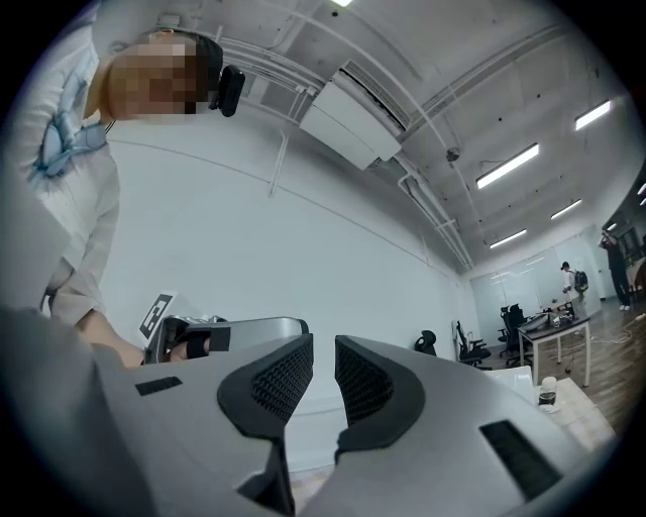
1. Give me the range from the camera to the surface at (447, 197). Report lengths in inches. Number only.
109.5
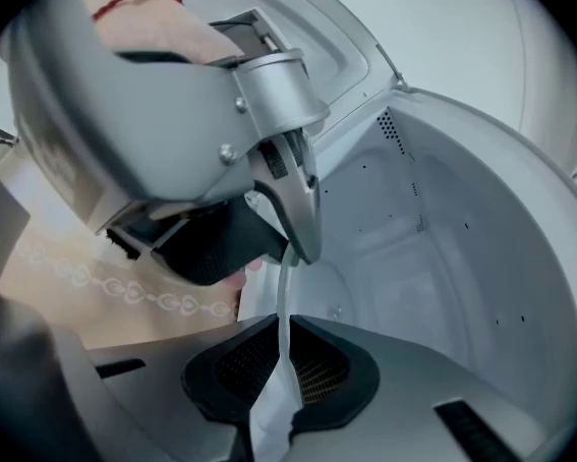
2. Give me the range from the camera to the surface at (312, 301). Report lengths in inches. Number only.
7.6
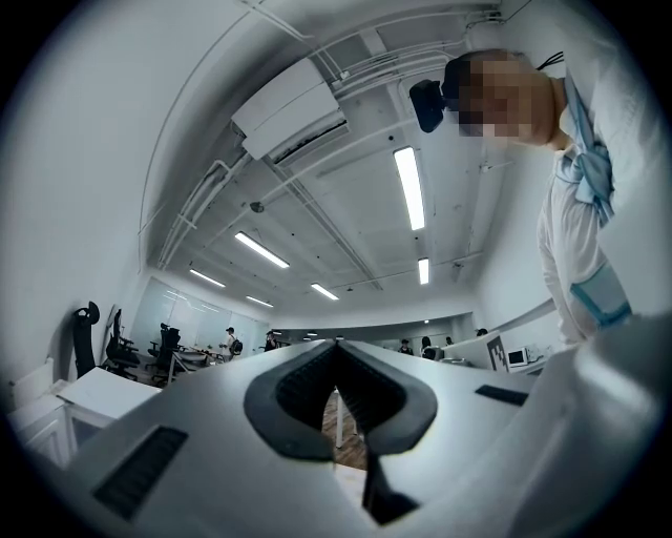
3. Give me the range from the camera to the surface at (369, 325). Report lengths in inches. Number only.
196.7
